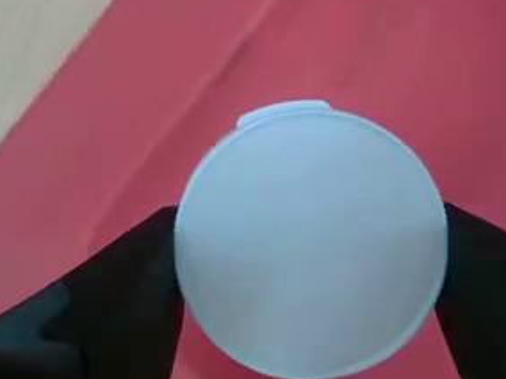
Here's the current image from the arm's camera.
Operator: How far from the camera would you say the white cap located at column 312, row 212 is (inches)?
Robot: approximately 4in
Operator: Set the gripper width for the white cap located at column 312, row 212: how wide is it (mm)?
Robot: approximately 44mm
